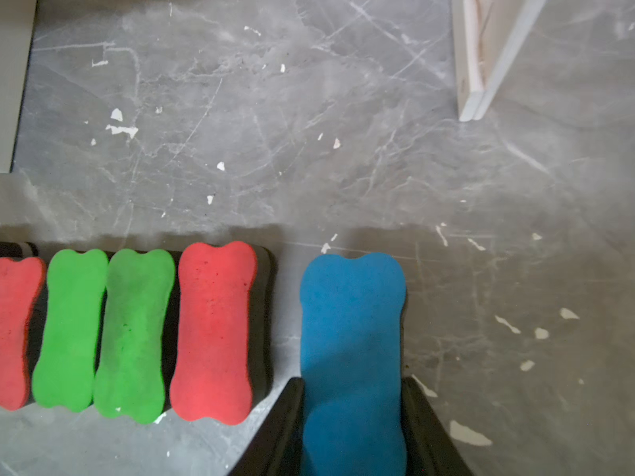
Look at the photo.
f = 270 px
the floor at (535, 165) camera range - 109 millimeters.
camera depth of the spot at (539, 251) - 104 millimeters.
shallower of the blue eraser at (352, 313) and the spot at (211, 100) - The blue eraser at (352, 313).
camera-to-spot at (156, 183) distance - 166 millimeters.
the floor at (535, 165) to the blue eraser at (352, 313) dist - 102 millimeters.
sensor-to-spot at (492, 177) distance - 113 millimeters.
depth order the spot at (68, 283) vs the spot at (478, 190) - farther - The spot at (68, 283).
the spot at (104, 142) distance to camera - 181 millimeters.
